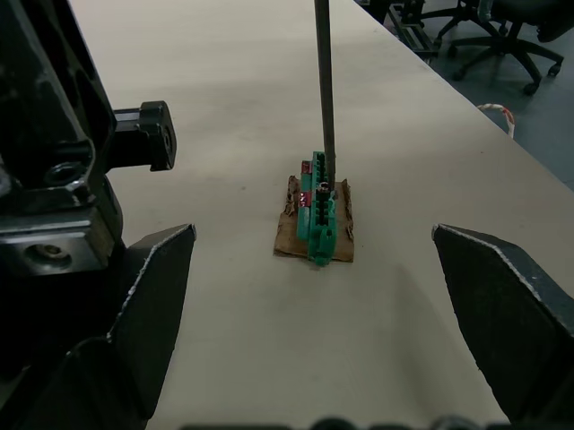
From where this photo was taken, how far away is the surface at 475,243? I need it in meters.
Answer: Depth: 0.081 meters.
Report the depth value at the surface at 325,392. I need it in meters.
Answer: I'd estimate 0.093 meters.
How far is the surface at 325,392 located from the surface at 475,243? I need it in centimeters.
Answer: Just about 5.5 centimeters.
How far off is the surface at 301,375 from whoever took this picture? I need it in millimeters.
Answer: Roughly 96 millimeters.
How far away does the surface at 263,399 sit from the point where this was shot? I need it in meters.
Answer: Roughly 0.092 meters.
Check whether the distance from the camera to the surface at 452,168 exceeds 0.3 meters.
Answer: Nope
